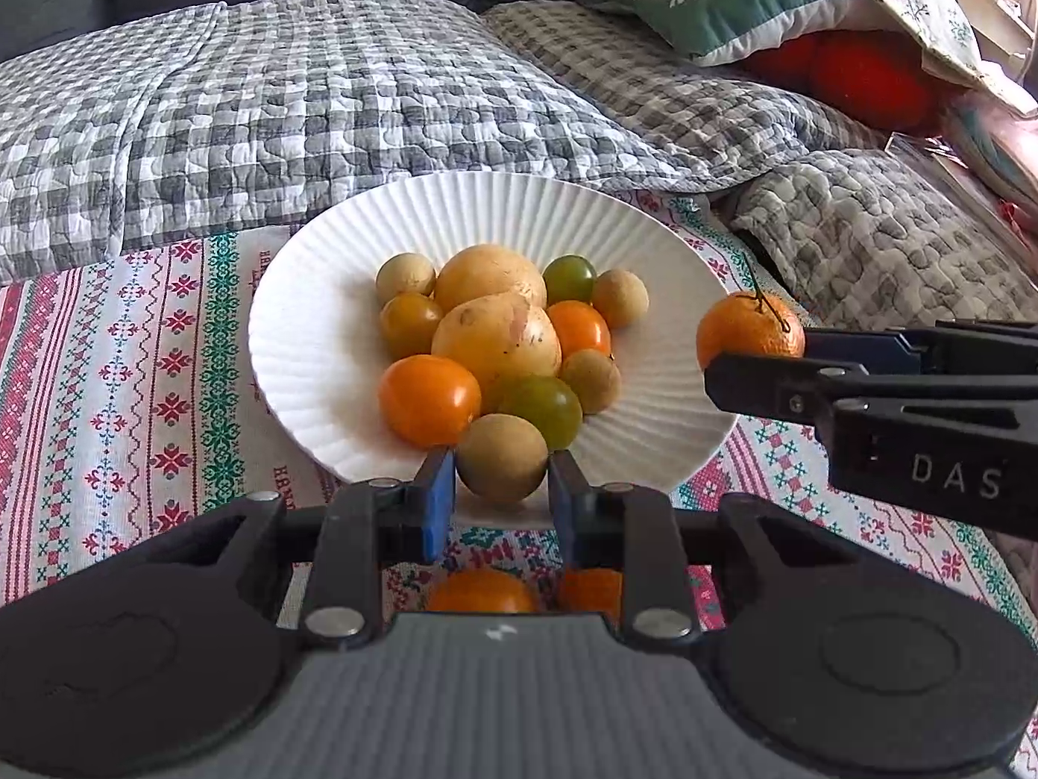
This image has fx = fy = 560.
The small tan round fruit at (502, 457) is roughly 2.5cm across.
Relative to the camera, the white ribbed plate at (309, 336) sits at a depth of 22.2cm.
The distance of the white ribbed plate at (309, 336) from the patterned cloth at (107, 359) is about 11.4cm.
